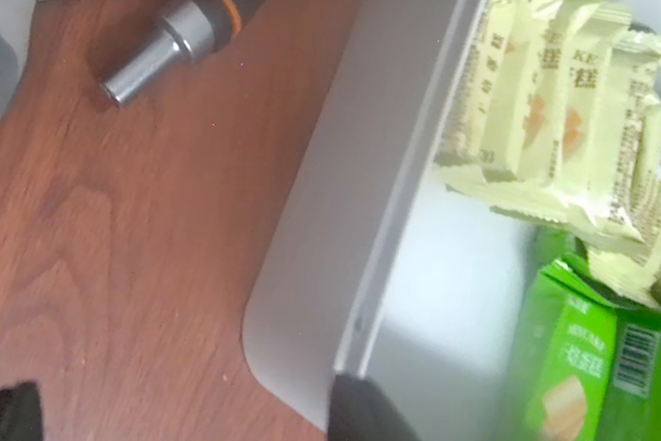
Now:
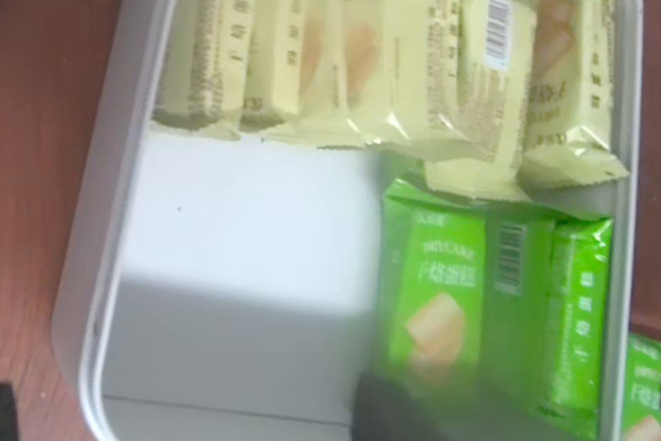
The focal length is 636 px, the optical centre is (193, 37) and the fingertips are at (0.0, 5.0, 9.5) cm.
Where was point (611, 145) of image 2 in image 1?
out of view
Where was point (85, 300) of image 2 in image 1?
[335, 298]
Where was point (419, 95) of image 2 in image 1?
[606, 186]
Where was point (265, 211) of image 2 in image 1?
[433, 257]
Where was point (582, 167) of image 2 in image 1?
out of view
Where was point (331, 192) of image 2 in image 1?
[488, 254]
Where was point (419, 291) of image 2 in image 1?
[557, 369]
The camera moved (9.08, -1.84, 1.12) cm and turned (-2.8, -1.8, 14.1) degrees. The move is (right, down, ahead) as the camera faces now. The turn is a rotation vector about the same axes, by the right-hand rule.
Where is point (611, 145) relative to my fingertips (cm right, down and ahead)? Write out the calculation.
Same point in image 1: out of view, so can't triangulate
Depth by eye ≈ 24.1 cm
Right of the camera ≈ 15.9 cm
Down from the camera ≈ 3.8 cm
From the fingertips = (right, down, depth) − fingertips = (15.9, 3.8, 24.1) − (0.0, 5.0, 9.5) = (15.9, -1.2, 14.6) cm
Between the fingers? no
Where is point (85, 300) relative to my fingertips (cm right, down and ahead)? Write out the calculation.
Same point in image 1: (335, 298)
Lens distortion: small
Corrected for the turn = (335, 298) rotated by (2.8, 1.8, -14.1) degrees = (409, 221)
Shift in x = 409 − 85 = 324 px
Pixels from centre = 409 − 193 = 216 px
Depth = (focal length × move right − pixels from centre × move ahead) / shift = (636 × 9.08 − 216 × 1.12) / 324 = (5774.88 − 241.92) / 324 = 5532.96 / 324 = 17.1 cm
Right of the camera ≈ -2.9 cm
Down from the camera ≈ 6.6 cm
From the fingertips = (right, down, depth) − fingertips = (-2.9, 6.6, 17.1) − (0.0, 5.0, 9.5) = (-2.9, 1.6, 7.6) cm
Between the fingers? no
